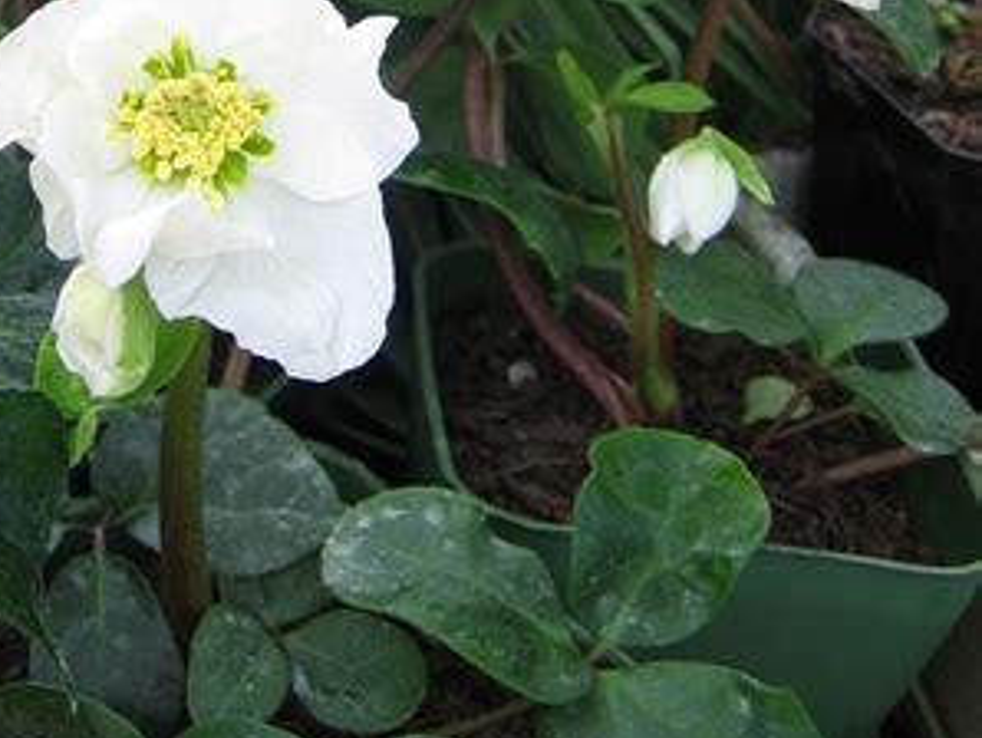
To fit around the flower stem located at (186, 495), the fingers should spread 0.7 cm.
The flower stem located at (186, 495) lies at roughly 58.9 cm from the camera.
